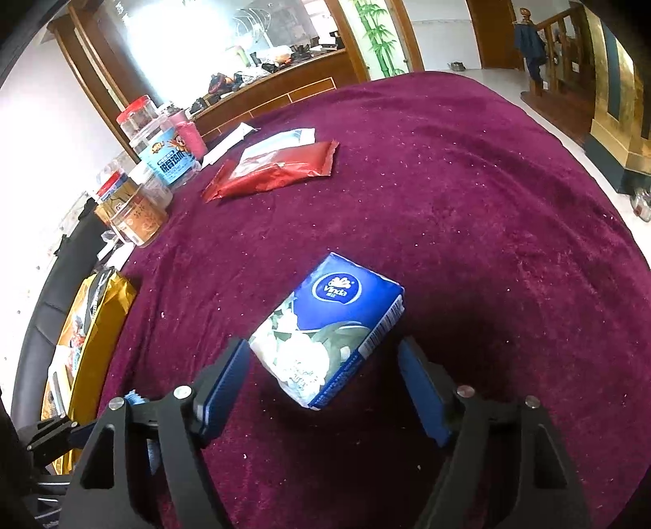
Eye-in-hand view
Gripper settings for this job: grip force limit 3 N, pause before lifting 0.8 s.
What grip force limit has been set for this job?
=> The grip force limit is set to 3 N.
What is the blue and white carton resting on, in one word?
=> Tablecloth
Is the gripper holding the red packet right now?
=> No, it isn't.
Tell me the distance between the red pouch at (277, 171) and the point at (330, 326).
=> around 20.6 centimeters
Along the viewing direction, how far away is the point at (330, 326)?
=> around 11.4 centimeters
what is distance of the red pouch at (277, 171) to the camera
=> around 25.7 centimeters
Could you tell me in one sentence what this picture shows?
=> A gripper with two dark fingers reaches toward a blue, white and green carton on a cloth-covered table, with a red packet and several jars further back.
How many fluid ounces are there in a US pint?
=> There are 16 US fluid ounces in a US pint.
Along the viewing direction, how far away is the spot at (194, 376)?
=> around 15.8 centimeters
